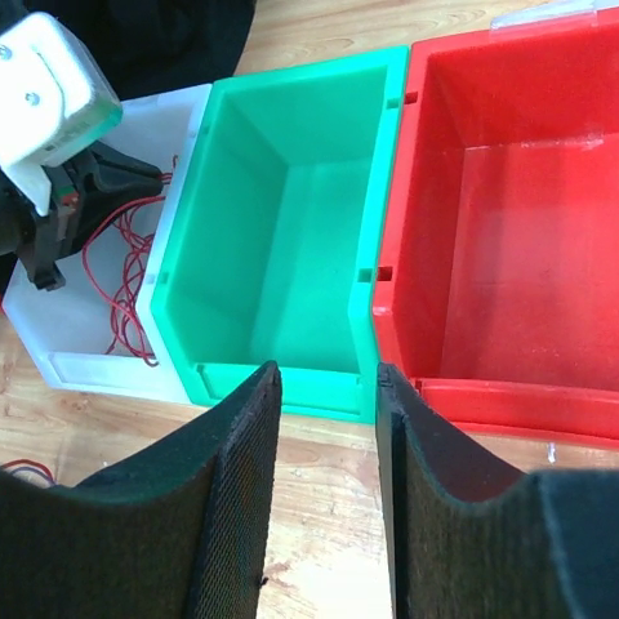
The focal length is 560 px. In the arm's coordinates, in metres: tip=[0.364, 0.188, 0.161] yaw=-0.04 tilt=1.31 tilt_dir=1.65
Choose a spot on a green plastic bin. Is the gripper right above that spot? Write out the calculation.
Green plastic bin: at (267, 271)
Where the gripper would land: (458, 457)
Error right in the image: about -0.113 m
Error up in the image: about 0.122 m
Image right, in the arm's axes = (cos(yaw), sin(yaw)) = (cos(-0.04), sin(-0.04)) = (0.999, -0.040)
Image up, in the arm's axes = (-sin(yaw), cos(yaw)) = (0.040, 0.999)
Move = error right * image right + error up * image up = -0.113 * (0.999, -0.040) + 0.122 * (0.040, 0.999) = (-0.108, 0.126) m
New position = tip + move = (0.364, 0.188) + (-0.108, 0.126) = (0.256, 0.314) m
Length of the move = sqrt((-0.108)^2 + 0.126^2) = 0.166 m
Lined up (within 0.02 m)? 0.166 >= 0.02, so no
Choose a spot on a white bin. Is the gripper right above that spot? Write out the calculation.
White bin: at (58, 319)
Where the gripper would land: (458, 457)
Error right in the image: about -0.243 m
Error up in the image: about 0.093 m
Image right, in the arm's axes = (cos(yaw), sin(yaw)) = (cos(-0.04), sin(-0.04)) = (0.999, -0.040)
Image up, in the arm's axes = (-sin(yaw), cos(yaw)) = (0.040, 0.999)
Move = error right * image right + error up * image up = -0.243 * (0.999, -0.040) + 0.093 * (0.040, 0.999) = (-0.239, 0.103) m
New position = tip + move = (0.364, 0.188) + (-0.239, 0.103) = (0.125, 0.291) m
Length of the move = sqrt((-0.239)^2 + 0.103^2) = 0.260 m
Lined up (within 0.02 m)? 0.260 >= 0.02, so no
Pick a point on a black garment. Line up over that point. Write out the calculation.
Black garment: at (165, 44)
Where the gripper would land: (458, 457)
Error right in the image: about -0.200 m
Error up in the image: about 0.324 m
Image right, in the arm's axes = (cos(yaw), sin(yaw)) = (cos(-0.04), sin(-0.04)) = (0.999, -0.040)
Image up, in the arm's axes = (-sin(yaw), cos(yaw)) = (0.040, 0.999)
Move = error right * image right + error up * image up = -0.200 * (0.999, -0.040) + 0.324 * (0.040, 0.999) = (-0.187, 0.332) m
New position = tip + move = (0.364, 0.188) + (-0.187, 0.332) = (0.177, 0.520) m
Length of the move = sqrt((-0.187)^2 + 0.332^2) = 0.381 m
Lined up before the move (within 0.02 m)? 0.381 >= 0.02, so no
